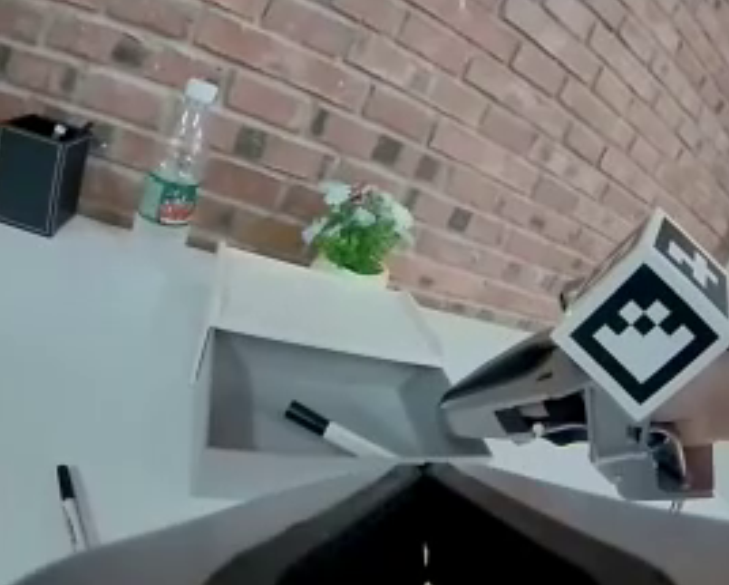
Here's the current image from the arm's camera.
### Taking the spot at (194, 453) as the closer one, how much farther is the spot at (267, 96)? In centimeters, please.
23.4 centimetres.

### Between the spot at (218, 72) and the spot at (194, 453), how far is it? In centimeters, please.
45.4 centimetres.

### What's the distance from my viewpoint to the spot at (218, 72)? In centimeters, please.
48.5 centimetres.

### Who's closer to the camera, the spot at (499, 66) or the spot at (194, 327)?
The spot at (194, 327).

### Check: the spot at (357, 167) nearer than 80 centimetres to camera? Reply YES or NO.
YES.

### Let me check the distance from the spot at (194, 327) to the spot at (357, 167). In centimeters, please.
33.4 centimetres.

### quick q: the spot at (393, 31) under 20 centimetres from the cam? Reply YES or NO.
NO.

